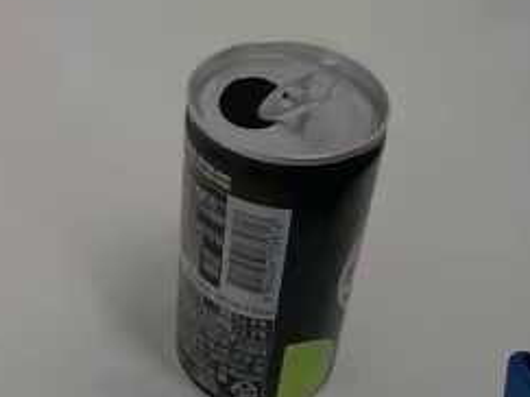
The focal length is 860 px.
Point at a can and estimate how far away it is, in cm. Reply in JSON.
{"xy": [282, 171], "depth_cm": 20.5}
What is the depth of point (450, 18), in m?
0.454
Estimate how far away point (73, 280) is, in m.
0.305
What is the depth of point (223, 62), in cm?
23.4
